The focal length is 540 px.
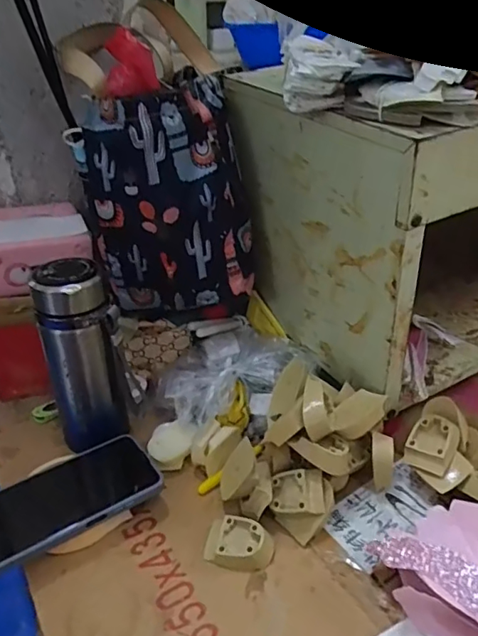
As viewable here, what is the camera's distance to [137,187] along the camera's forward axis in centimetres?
51.2

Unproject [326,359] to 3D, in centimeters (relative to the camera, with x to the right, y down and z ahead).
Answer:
(9.6, 4.6, 59.2)

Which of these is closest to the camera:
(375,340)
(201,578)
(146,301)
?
(201,578)

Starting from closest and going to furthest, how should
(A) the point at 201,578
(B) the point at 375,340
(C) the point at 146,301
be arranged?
(A) the point at 201,578
(B) the point at 375,340
(C) the point at 146,301

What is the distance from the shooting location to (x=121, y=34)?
467 millimetres

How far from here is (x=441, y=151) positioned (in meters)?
0.392

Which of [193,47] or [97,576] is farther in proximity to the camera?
[193,47]

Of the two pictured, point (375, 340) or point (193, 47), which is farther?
point (193, 47)

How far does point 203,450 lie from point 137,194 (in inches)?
10.05

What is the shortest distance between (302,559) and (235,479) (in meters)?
0.089

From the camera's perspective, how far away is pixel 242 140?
0.594 m

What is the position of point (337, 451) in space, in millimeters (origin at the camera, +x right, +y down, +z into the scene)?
(86, 116, 466)

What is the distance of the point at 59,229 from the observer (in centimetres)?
58.8

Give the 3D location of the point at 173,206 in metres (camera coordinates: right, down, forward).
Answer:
(-0.064, -0.110, 0.529)

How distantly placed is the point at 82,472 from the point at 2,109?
396 mm

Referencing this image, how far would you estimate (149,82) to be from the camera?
48.0cm

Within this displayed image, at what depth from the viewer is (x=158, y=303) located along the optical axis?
1.942 ft

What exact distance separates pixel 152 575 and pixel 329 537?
0.156 meters

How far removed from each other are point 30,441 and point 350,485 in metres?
0.334

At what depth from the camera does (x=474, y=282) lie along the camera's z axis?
0.711m

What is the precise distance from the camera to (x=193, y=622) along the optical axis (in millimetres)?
416

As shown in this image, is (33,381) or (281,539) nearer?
(281,539)

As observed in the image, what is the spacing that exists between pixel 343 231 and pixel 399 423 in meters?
0.203
